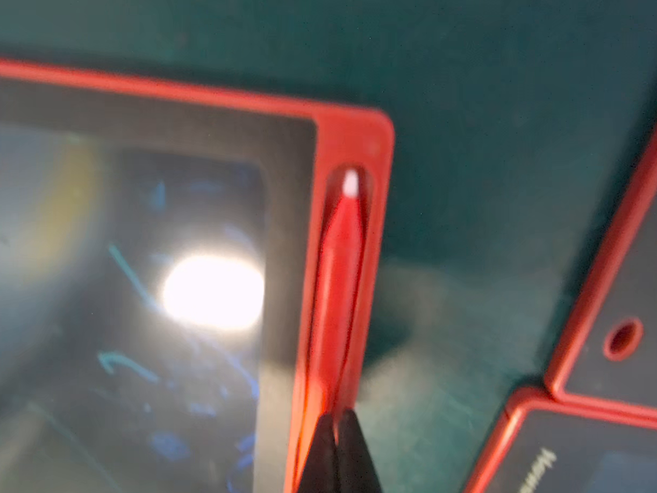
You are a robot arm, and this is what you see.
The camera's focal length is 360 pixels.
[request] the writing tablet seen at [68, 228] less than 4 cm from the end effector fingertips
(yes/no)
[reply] no
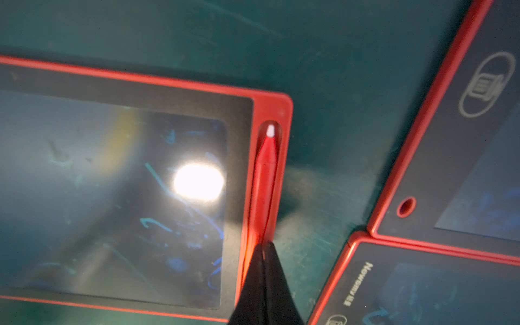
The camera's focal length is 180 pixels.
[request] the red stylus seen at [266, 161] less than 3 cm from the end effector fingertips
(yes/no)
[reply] no
